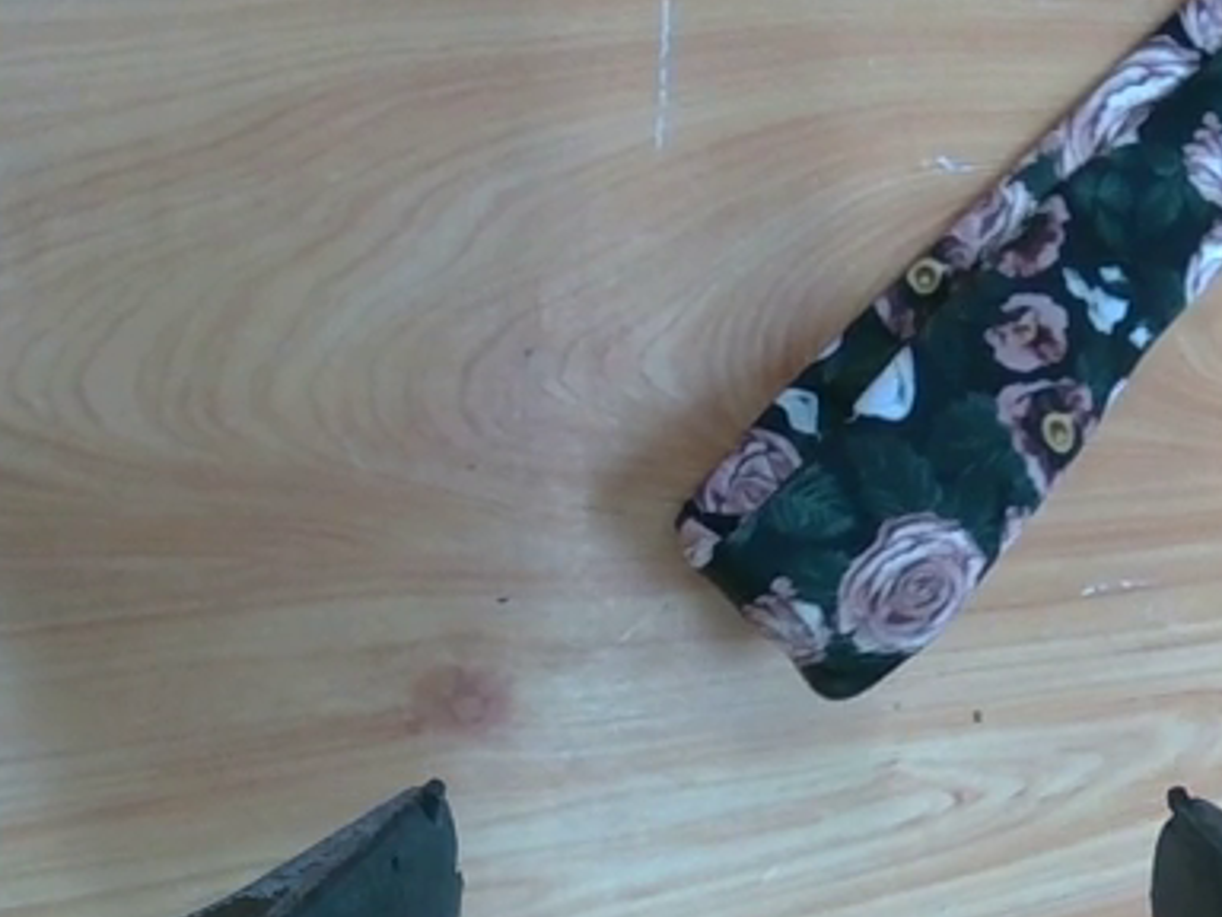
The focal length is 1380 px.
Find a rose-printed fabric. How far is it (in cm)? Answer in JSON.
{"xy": [854, 517], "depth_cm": 22.8}
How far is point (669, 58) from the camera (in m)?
0.216
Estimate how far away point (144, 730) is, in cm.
20.0
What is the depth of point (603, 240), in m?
0.217
